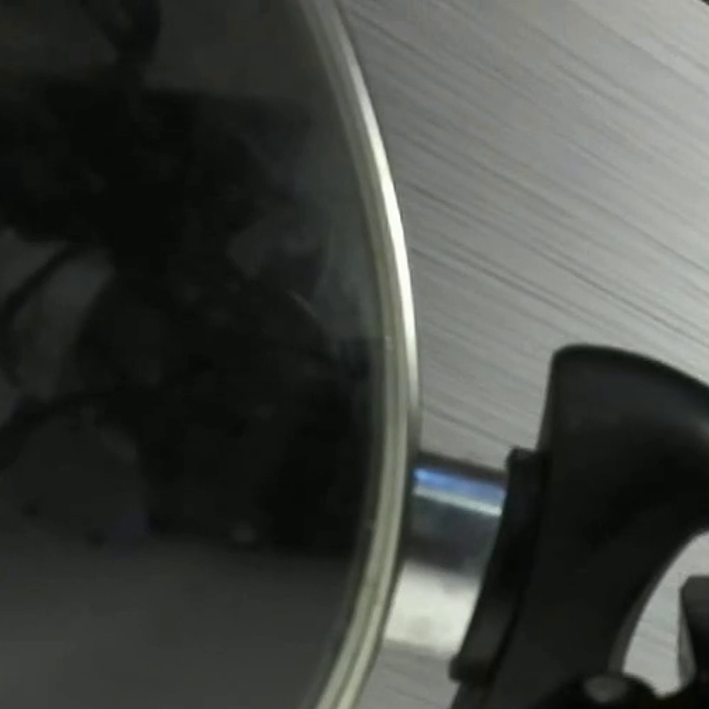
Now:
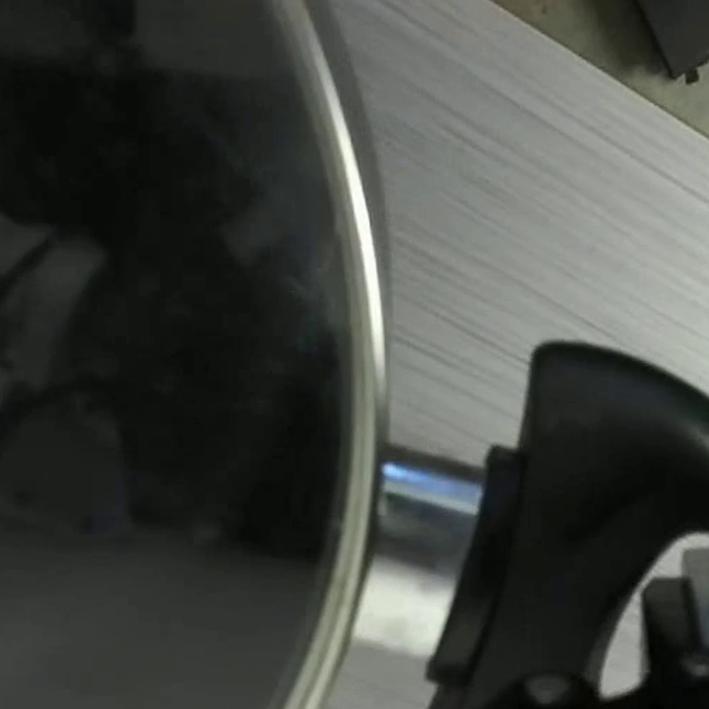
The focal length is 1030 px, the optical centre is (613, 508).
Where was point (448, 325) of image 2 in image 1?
[558, 268]
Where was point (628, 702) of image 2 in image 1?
on the gripper
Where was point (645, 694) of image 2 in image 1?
on the gripper
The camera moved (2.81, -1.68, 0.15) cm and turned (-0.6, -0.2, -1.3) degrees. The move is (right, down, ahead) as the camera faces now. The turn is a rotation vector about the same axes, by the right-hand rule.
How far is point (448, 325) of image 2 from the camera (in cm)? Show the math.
Match in image 1: (558, 268)
Lens distortion: small
Corrected for the turn = (558, 268) rotated by (0.6, 0.2, 1.3) degrees = (567, 255)
Parallax in x = 567 - 448 = 119 px
Pixels from centre = 567 - 613 = -46 px
Depth = (focal length * move right - pixels from centre * move ahead) / parallax = (1030 * 2.81 - (-46) * 0.15) / 119 = (2894.3 - (-6.9)) / 119 = 2901.2 / 119 = 24.4 cm
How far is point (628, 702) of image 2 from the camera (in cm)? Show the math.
Match in image 1: it moves with the camera, so can't triangulate
Depth ≈ 12.9 cm
